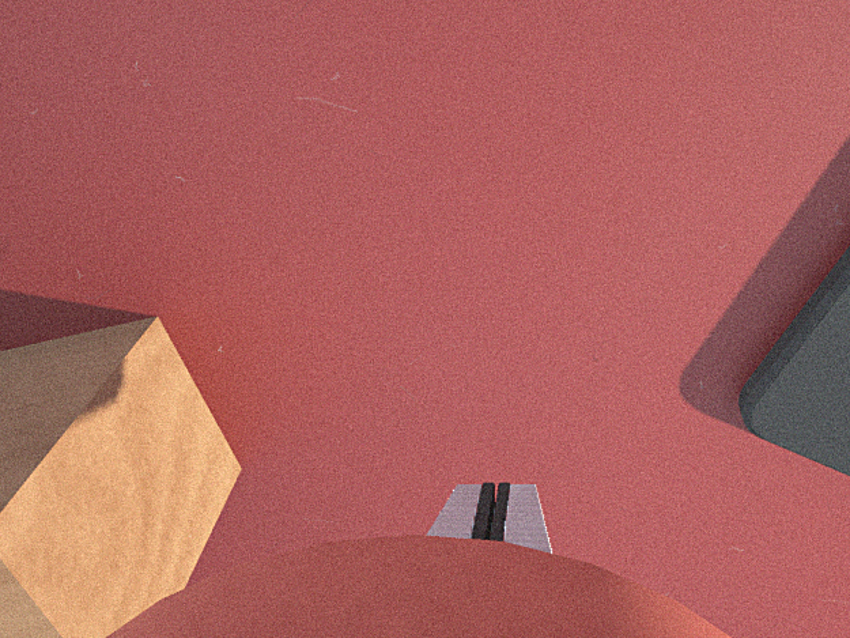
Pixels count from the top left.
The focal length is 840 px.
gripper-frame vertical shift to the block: Up by 0.6 cm
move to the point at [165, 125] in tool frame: Left by 7.2 cm, then up by 7.7 cm, then forward by 2.9 cm
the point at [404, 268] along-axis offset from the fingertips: 4.1 cm
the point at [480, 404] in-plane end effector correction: Left by 0.7 cm, then up by 0.8 cm
